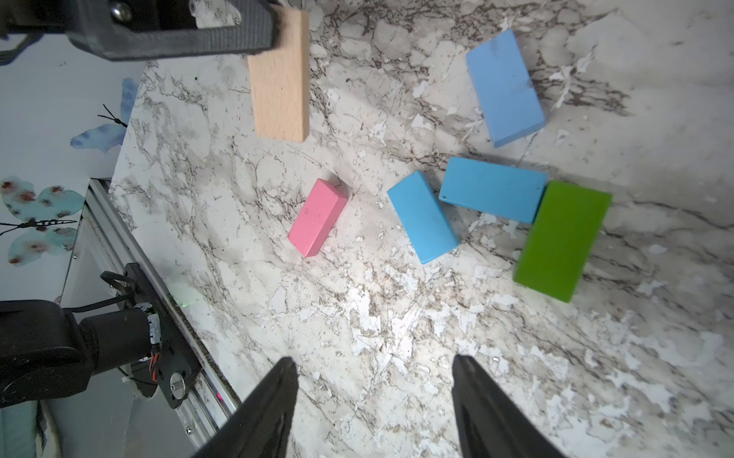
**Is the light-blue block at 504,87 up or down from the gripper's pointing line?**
up

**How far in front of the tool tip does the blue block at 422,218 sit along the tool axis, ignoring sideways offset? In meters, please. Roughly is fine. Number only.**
0.10

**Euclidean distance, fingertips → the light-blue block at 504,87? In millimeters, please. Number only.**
170

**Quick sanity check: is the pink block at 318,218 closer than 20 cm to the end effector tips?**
Yes

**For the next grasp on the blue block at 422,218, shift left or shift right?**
right

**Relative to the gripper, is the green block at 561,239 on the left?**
No

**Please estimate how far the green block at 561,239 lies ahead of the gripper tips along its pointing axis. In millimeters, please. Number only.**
66

